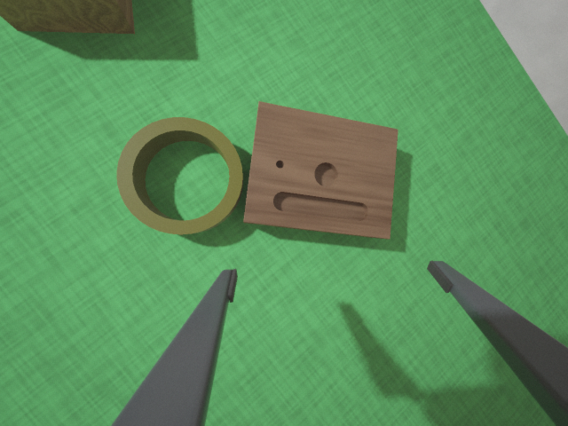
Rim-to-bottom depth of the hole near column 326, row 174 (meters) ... 0.008
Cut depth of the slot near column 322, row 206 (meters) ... 0.007
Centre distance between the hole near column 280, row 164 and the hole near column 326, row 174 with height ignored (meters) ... 0.042
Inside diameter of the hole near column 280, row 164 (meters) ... 0.007
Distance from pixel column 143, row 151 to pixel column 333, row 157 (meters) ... 0.162
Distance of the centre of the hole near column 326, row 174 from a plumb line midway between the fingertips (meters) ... 0.073
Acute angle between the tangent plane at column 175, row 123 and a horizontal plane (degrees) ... 0
